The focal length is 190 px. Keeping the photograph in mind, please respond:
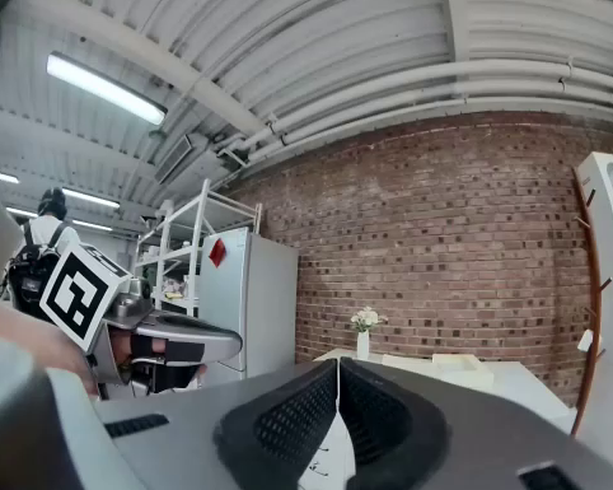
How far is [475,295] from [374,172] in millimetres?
1113

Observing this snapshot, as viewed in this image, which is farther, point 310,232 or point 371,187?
point 310,232

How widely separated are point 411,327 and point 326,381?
3.898ft

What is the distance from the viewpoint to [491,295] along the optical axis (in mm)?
761

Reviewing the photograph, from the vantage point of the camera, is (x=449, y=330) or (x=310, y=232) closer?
(x=449, y=330)

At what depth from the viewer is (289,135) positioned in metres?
1.62

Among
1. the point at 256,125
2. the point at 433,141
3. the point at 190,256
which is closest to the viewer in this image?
the point at 433,141

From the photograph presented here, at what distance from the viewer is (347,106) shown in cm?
148.0

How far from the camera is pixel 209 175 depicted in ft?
7.72

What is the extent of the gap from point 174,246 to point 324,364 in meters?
3.19

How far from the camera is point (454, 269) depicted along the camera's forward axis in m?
0.93

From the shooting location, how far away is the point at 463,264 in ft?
2.95

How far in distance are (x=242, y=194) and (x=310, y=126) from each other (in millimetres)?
1207

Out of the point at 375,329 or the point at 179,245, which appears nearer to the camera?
the point at 375,329

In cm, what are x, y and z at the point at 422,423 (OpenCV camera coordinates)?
(3.5, 5.7, 3.9)

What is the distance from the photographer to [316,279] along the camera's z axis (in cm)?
147.1

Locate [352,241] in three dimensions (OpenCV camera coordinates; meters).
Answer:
(0.333, -0.030, 1.358)

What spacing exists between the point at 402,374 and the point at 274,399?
0.06 meters

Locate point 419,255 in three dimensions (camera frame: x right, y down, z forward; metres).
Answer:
(0.701, 0.056, 1.069)

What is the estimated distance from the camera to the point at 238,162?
6.750ft

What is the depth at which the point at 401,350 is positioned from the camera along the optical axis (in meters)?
1.00

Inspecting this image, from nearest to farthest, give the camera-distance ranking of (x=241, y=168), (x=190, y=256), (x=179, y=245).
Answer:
(x=190, y=256), (x=241, y=168), (x=179, y=245)

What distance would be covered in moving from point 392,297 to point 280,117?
2010mm
